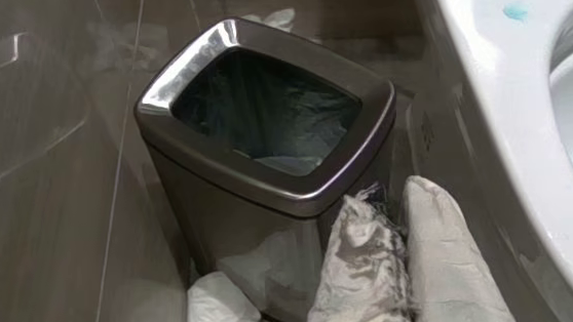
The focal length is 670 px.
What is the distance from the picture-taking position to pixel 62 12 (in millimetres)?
548

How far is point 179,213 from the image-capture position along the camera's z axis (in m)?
0.750

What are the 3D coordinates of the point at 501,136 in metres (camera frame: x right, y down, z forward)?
(0.148, -0.016, 0.457)

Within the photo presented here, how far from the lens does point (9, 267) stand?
39.3 centimetres

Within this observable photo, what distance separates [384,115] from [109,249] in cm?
28.0

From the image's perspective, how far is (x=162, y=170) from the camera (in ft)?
2.271

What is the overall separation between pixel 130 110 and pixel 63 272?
0.285m

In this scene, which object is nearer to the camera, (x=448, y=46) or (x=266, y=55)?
(x=448, y=46)

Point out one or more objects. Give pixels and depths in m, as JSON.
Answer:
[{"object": "toilet bowl", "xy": [496, 129], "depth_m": 0.462}]

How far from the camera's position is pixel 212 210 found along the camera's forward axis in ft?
2.263

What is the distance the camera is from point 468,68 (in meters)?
0.504

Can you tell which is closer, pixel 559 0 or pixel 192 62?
pixel 559 0

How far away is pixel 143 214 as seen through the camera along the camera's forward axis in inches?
28.02

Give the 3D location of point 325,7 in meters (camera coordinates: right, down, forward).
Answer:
(0.065, -0.243, 1.116)

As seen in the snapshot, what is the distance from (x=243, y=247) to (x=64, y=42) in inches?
10.94

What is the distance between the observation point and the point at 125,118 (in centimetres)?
69.3

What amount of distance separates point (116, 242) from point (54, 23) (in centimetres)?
19.3
